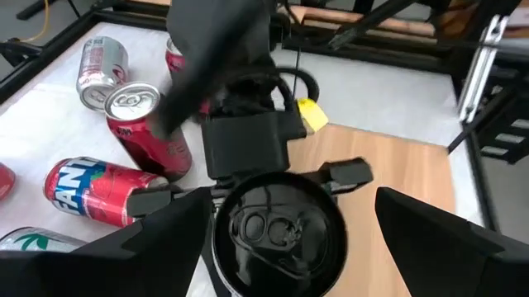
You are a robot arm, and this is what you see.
- Of the slim can at (x=91, y=185) and the red Fanta can at (x=8, y=177), which is nearer to your fingertips? Answer in a sentence.
- Weighing the slim can at (x=91, y=185) against the red Fanta can at (x=8, y=177), the one closer to the hand is the slim can.
- Find the offset of the silver can at (x=103, y=69) from the fingertip point, expressed in the gripper frame. Answer in a sentence.
- From the current fingertip position, the silver can at (x=103, y=69) is reached by moving 0.249 m left, 0.035 m up and 0.306 m forward.
